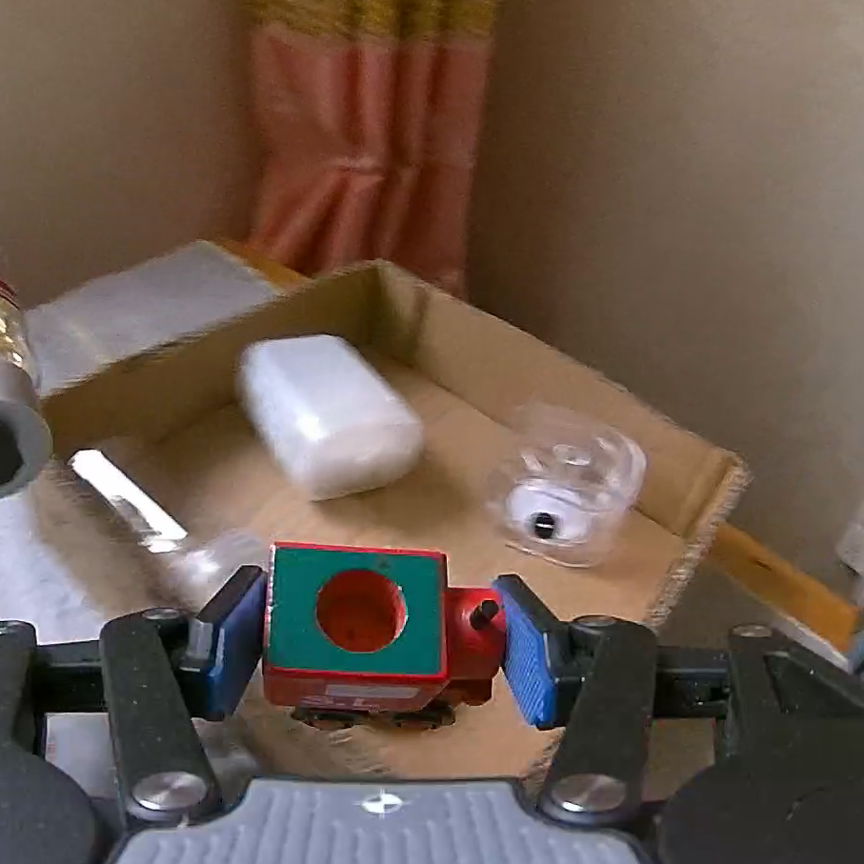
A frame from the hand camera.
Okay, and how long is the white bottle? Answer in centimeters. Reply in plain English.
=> around 10.1 cm
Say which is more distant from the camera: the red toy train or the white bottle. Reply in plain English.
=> The white bottle, by depth.
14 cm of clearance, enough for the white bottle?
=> Yes
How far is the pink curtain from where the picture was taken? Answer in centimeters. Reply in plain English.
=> 62.5 cm.
